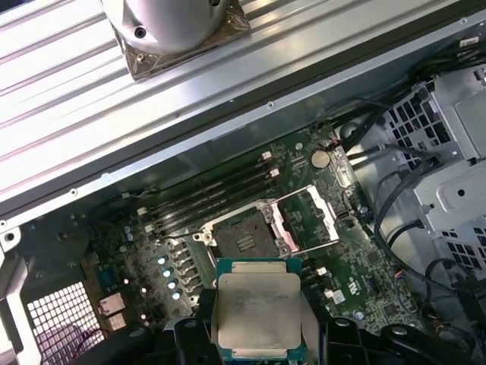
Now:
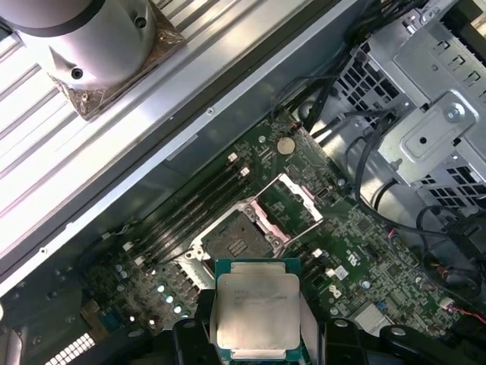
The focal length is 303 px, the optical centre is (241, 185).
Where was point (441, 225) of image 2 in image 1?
[449, 280]
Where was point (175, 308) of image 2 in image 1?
[169, 283]
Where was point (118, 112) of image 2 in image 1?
[167, 80]
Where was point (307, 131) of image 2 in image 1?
[345, 151]
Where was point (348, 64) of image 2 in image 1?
[406, 98]
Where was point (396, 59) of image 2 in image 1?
[457, 106]
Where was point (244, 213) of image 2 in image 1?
[262, 212]
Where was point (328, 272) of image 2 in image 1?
[327, 293]
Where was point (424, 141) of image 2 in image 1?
[462, 193]
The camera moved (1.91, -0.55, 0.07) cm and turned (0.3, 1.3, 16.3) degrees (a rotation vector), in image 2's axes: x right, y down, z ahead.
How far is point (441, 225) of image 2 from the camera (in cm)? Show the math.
In image 1: (449, 280)
Lens distortion: small
With the camera's turn undone = (449, 280) rotated by (-0.3, -1.3, -16.3) degrees = (457, 220)
Disparity in x = 457 - 441 = 16 px
Pixels from centre = 457 - 241 = 216 px
Depth = (focal length * move right - pixels from centre * move ahead) / disparity = (303 * 1.91 - 216 * 0.07) / 16 = (578.73 - 15.12) / 16 = 563.61 / 16 = 35.2 cm
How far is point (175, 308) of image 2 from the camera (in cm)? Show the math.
In image 1: (169, 283)
Lens distortion: small
With the camera's turn undone = (169, 283) rotated by (-0.3, -1.3, -16.3) degrees = (193, 303)
Disparity in x = 193 - 175 = 18 px
Pixels from centre = 193 - 241 = -48 px
Depth = (focal length * move right - pixels from centre * move ahead) / disparity = (303 * 1.91 - (-48) * 0.07) / 18 = (578.73 - (-3.36)) / 18 = 582.09 / 18 = 32.3 cm
